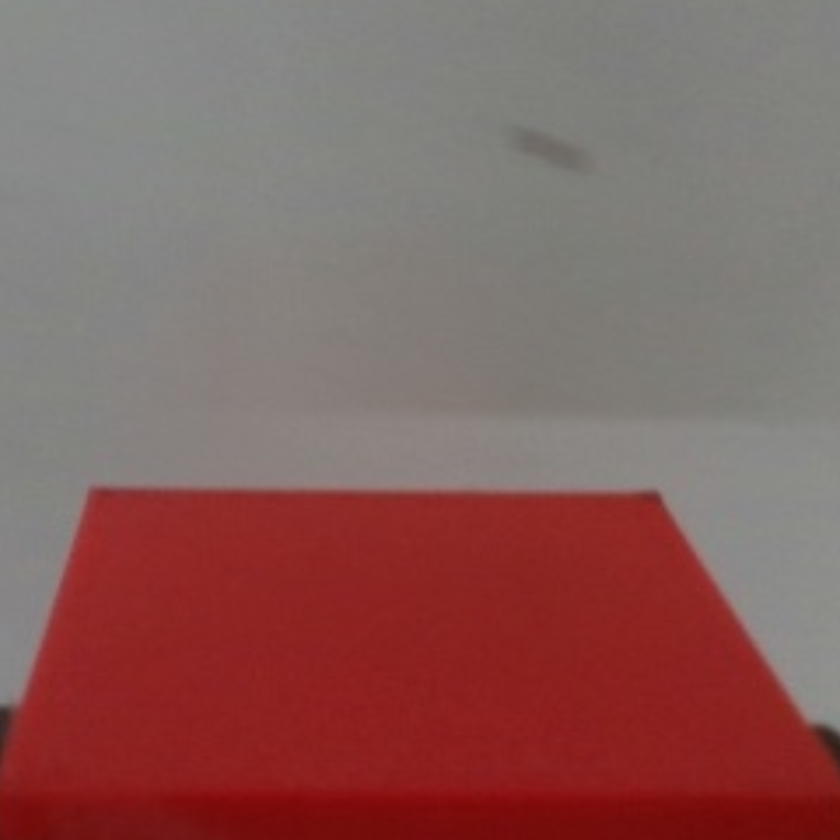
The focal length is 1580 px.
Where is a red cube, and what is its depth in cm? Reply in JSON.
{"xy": [425, 799], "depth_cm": 9.7}
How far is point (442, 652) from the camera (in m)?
0.12
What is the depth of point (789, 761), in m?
0.10
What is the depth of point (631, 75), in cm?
18.0
